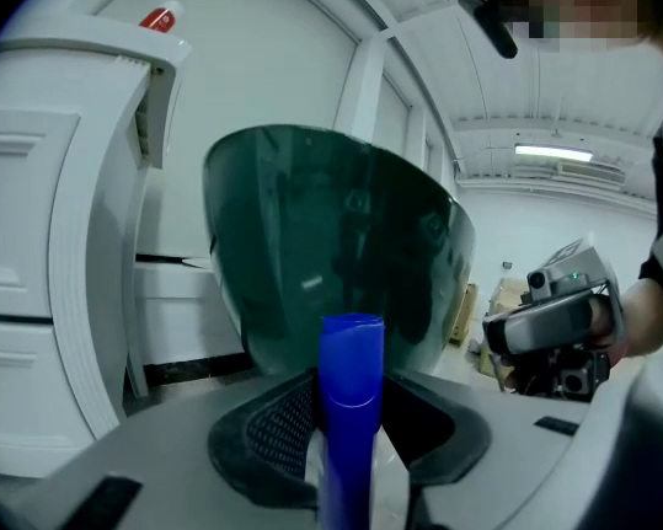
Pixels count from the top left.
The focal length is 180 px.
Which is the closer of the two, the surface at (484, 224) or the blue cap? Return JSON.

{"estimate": "blue cap"}

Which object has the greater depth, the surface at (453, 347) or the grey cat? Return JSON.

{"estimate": null}

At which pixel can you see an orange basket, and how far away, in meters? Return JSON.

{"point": null, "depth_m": null}

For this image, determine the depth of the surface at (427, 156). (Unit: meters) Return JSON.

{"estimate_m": 2.42}

